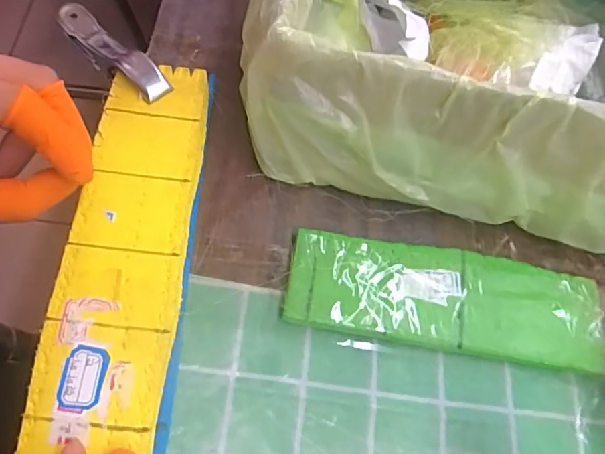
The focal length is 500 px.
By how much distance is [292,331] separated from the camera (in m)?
0.28

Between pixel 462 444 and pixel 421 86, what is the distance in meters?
0.19

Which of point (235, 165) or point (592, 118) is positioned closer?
point (592, 118)

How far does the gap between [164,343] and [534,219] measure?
0.22 meters

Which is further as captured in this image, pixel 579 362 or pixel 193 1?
pixel 193 1

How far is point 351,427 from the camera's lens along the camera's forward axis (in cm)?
26.3

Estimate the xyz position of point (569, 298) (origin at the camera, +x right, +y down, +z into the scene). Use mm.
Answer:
(153, 41, 294)

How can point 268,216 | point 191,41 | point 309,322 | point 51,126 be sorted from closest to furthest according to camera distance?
point 51,126 < point 309,322 < point 268,216 < point 191,41

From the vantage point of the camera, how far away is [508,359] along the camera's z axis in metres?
0.28

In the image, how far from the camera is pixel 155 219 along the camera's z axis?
0.27 meters

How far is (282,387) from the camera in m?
0.27

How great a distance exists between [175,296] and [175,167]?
0.07 metres

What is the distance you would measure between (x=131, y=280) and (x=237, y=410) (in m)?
0.09

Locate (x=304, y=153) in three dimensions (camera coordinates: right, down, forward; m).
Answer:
(0.001, -0.043, 0.289)

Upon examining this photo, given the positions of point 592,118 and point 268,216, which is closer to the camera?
point 592,118

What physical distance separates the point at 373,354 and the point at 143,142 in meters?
0.18

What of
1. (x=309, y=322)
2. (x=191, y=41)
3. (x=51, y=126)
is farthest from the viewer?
(x=191, y=41)

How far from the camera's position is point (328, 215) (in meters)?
0.31

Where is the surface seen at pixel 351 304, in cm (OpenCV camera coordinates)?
(2.7, 4.2, 27.5)

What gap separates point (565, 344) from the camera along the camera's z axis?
0.28 meters

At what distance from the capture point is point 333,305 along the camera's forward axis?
0.28 m

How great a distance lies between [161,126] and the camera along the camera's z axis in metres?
0.29

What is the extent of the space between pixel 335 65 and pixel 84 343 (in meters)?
0.18
